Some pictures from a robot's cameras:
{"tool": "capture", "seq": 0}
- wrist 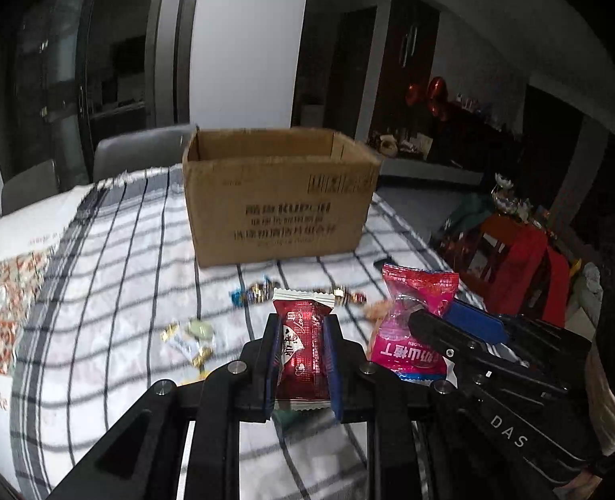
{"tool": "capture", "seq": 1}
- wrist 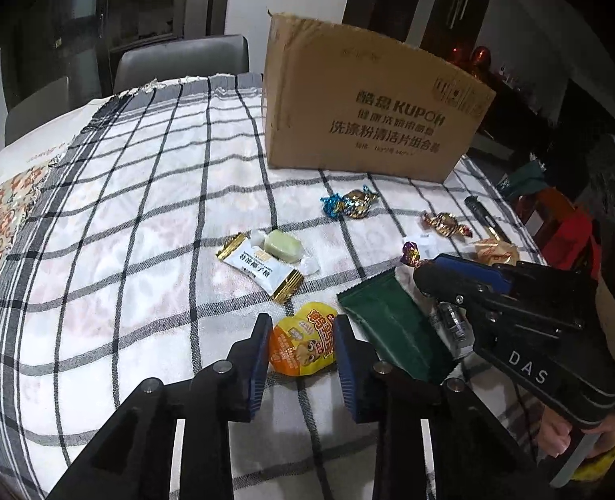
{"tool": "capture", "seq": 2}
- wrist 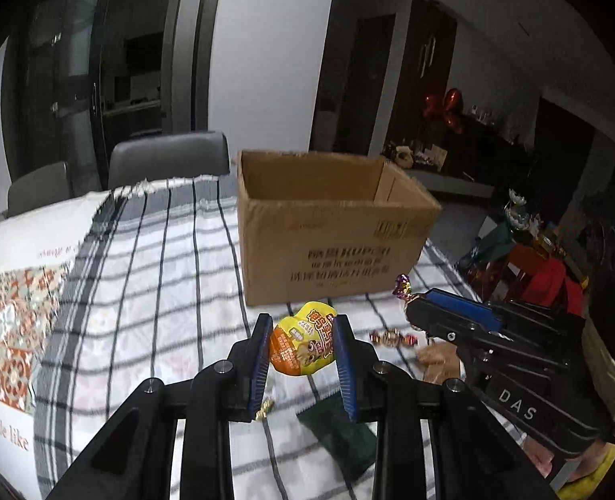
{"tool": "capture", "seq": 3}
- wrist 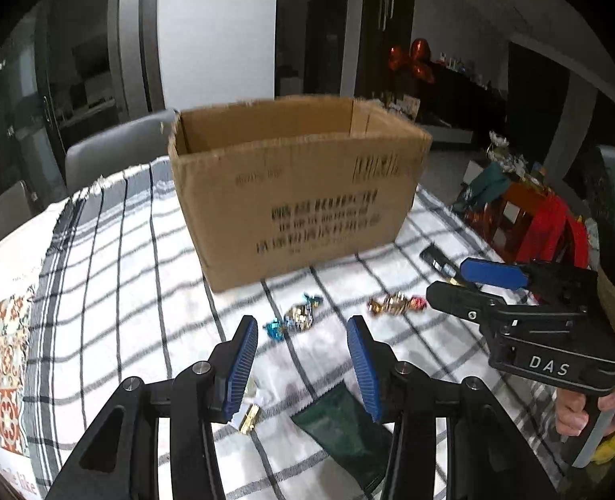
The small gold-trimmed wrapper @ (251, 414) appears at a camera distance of 0.16 metres.
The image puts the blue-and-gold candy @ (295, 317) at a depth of 0.22 metres.
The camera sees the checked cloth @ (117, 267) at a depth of 0.25 metres.
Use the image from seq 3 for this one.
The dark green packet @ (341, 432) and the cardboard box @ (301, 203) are 0.19 metres apart.
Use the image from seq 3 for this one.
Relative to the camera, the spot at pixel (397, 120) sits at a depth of 0.24 metres.
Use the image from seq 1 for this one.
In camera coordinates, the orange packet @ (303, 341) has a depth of 0.11 metres.
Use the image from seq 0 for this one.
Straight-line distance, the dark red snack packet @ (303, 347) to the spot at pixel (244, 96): 1.42 metres.
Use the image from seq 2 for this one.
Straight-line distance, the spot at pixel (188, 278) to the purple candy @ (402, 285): 0.29 metres.
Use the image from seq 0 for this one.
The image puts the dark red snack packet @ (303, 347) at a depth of 0.11 metres.
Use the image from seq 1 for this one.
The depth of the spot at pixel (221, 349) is 0.13 metres.
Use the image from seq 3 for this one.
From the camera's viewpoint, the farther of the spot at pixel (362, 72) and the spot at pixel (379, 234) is the spot at pixel (362, 72).
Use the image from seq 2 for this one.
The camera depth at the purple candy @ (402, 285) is 0.16 metres.
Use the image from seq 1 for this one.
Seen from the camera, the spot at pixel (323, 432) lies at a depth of 0.11 metres.
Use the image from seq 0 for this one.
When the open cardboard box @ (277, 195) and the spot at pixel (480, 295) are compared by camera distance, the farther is the spot at pixel (480, 295).
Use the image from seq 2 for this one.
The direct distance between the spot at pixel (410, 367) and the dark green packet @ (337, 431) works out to 0.13 metres.
